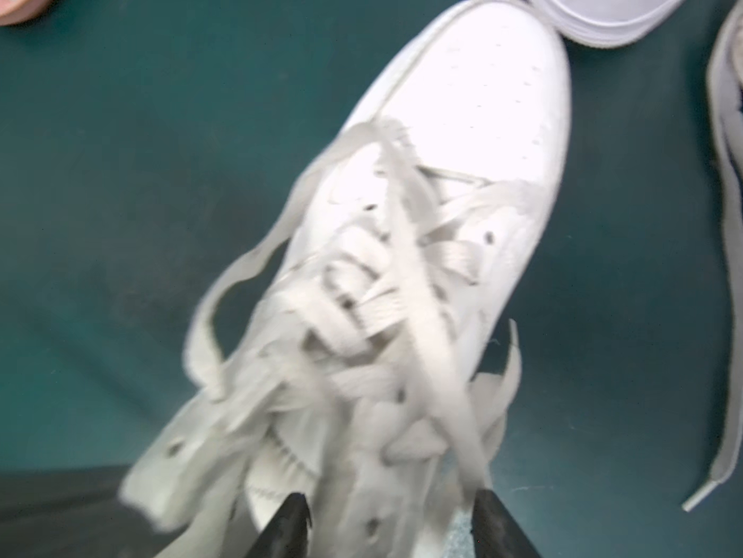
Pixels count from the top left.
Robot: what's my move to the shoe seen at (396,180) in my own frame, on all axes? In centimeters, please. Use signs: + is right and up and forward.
0.5, 7.1, 6.8

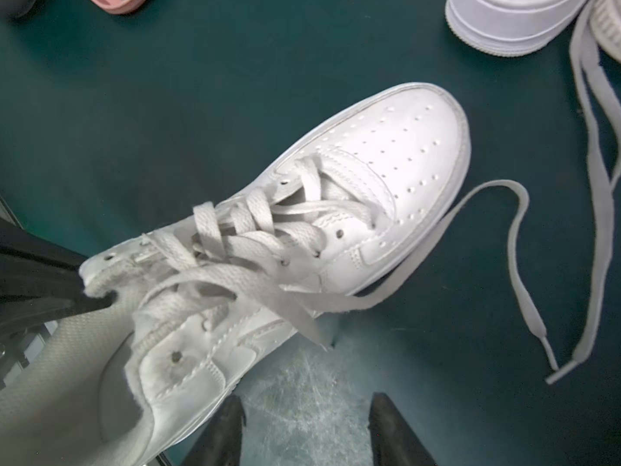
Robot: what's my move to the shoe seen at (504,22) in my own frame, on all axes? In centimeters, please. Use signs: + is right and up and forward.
11.9, 12.1, 14.3

